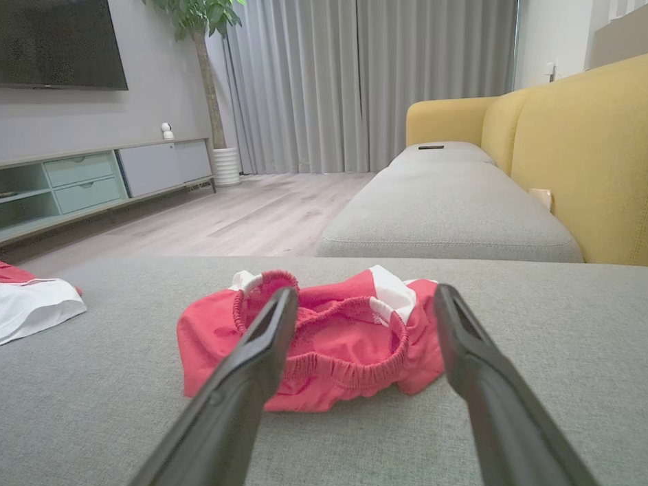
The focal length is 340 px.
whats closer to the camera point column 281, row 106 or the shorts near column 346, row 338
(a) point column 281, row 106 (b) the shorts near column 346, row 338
b
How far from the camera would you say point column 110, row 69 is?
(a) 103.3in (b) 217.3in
a
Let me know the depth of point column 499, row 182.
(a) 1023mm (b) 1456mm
a
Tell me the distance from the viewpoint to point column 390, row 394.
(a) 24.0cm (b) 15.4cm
a
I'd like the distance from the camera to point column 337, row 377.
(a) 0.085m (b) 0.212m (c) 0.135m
b
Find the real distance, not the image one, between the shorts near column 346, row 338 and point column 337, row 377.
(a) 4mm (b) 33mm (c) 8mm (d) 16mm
b
